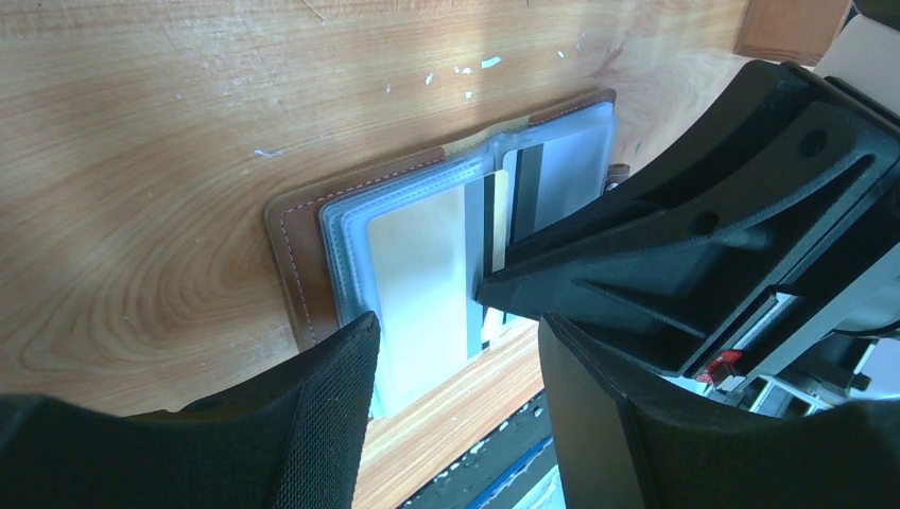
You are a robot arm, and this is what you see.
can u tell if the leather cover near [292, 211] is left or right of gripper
Left.
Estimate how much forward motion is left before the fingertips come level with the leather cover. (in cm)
0.7cm.
